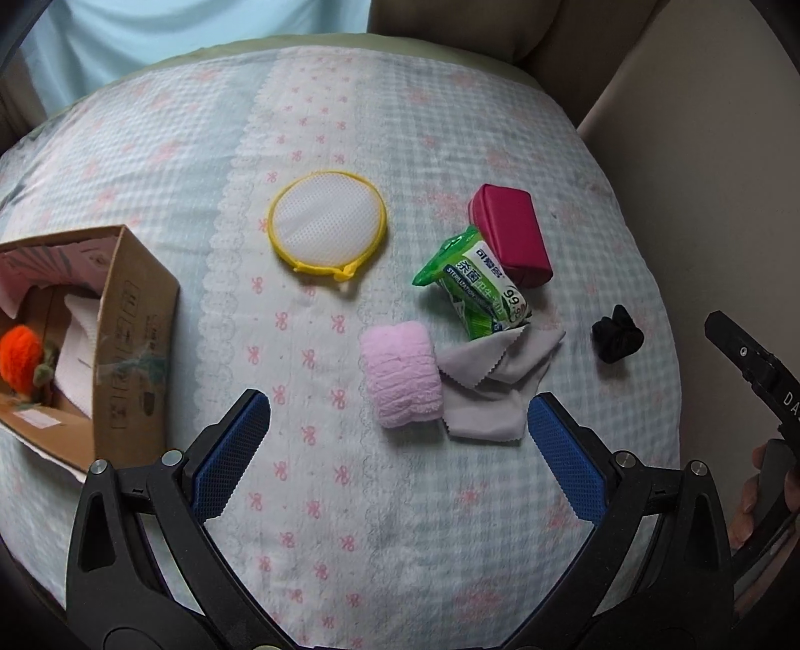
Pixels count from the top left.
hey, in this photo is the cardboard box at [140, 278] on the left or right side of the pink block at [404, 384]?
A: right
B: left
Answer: B
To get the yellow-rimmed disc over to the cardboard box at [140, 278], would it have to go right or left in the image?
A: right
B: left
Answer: B
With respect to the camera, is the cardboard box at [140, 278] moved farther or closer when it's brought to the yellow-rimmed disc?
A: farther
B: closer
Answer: A
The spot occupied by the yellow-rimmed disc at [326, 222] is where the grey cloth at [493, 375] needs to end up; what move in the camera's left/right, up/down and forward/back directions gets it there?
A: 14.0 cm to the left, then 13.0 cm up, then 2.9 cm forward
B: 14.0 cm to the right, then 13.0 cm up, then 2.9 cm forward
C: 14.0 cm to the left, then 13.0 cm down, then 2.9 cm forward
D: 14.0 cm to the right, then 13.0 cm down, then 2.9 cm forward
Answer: A
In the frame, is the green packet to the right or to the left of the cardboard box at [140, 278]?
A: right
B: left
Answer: A
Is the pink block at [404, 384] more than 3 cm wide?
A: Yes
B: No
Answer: A
